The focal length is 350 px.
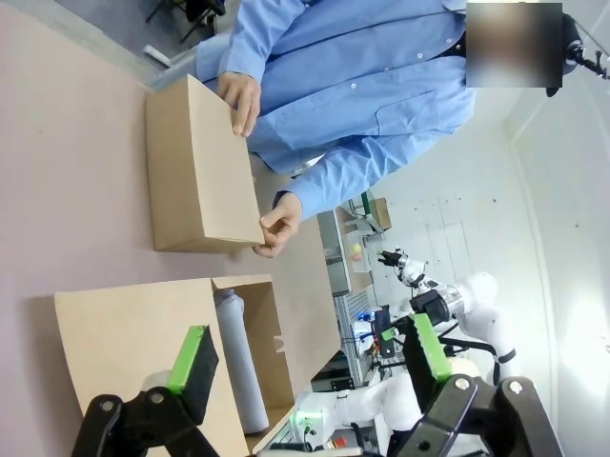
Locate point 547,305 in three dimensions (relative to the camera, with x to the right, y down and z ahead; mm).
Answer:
(2629, 776, 3044)

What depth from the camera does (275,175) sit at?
948mm

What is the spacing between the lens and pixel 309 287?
1008mm

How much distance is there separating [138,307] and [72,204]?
0.451 feet

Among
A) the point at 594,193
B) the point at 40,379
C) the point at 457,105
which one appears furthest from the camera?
the point at 594,193

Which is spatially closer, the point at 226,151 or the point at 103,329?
the point at 103,329

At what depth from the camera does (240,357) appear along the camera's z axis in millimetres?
428

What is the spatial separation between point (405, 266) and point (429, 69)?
188.7 cm

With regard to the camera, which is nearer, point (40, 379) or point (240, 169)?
point (40, 379)

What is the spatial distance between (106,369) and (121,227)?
18.8 cm

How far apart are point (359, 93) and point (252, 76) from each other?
0.22m

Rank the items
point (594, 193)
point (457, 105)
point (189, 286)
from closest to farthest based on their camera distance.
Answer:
point (189, 286)
point (457, 105)
point (594, 193)

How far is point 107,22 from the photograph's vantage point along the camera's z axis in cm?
126.4

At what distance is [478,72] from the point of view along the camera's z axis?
565 mm

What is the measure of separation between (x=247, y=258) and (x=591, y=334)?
3.30 m

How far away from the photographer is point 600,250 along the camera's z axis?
85.26 inches

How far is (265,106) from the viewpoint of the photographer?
69.7cm

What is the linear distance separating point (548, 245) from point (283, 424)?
3644 mm

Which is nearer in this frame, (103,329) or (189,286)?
(103,329)

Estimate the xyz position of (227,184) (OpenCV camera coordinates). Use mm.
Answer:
(-111, -71, 485)

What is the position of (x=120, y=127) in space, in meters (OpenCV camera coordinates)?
(-0.249, -0.144, 0.408)

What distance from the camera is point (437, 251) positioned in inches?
140.46

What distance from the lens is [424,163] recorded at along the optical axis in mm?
3739
